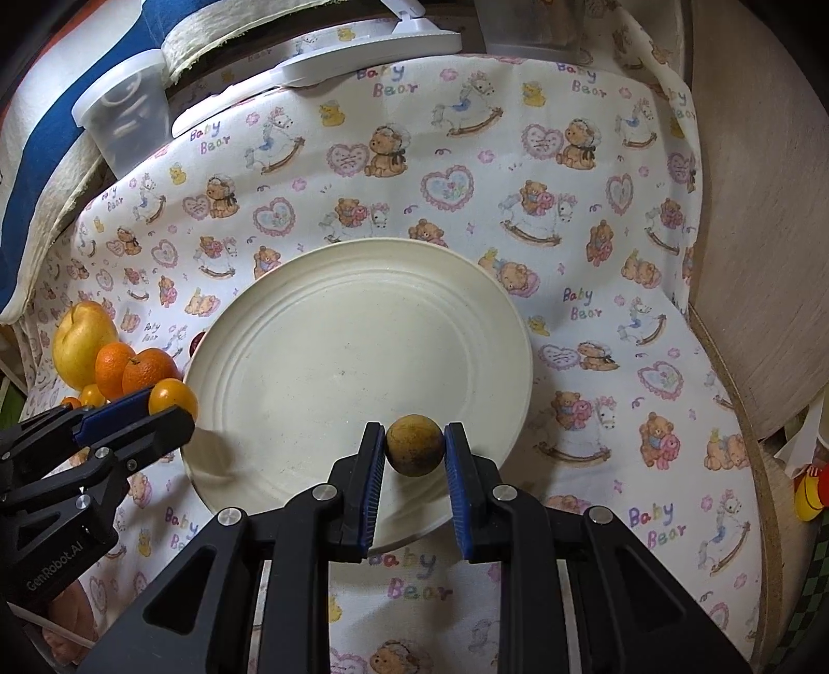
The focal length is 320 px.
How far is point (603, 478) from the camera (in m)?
0.13
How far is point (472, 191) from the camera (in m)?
0.20
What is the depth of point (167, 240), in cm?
21.3
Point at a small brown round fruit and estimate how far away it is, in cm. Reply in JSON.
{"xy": [414, 444], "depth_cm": 11.1}
